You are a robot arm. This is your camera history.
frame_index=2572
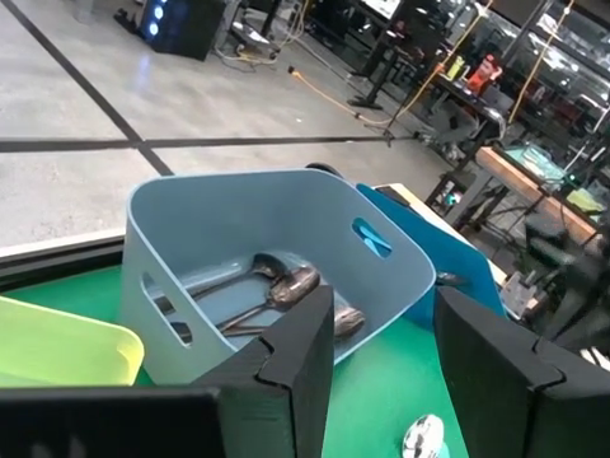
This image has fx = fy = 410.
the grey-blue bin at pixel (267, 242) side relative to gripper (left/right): left
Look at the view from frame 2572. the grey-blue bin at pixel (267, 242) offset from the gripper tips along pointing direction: 345 mm
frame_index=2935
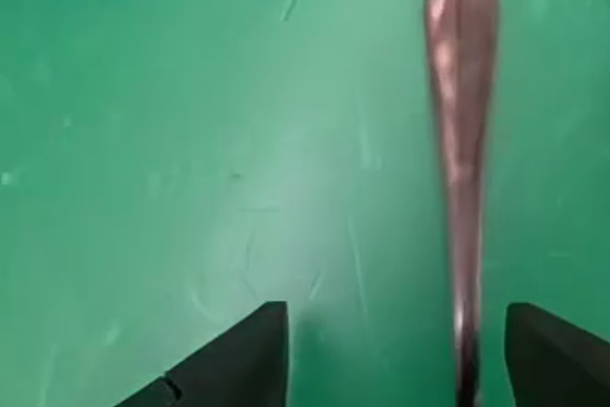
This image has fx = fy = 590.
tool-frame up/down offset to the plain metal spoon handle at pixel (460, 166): 24 mm up
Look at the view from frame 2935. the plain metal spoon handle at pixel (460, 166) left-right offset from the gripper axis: 15 mm right
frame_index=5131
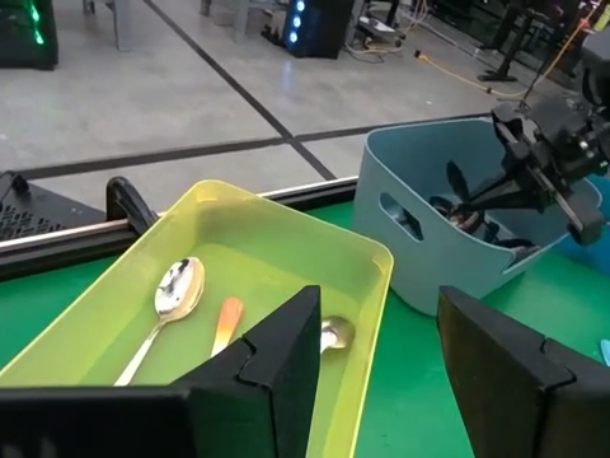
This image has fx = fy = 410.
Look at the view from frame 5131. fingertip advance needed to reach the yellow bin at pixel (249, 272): 253 mm
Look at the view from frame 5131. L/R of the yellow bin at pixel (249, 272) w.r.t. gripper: left
